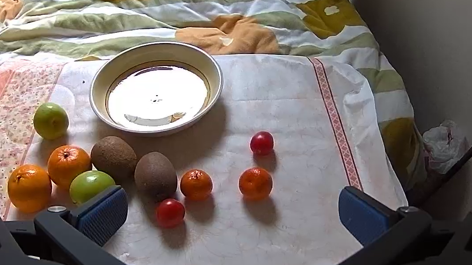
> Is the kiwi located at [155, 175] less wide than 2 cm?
No.
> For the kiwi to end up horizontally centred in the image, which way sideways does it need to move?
right
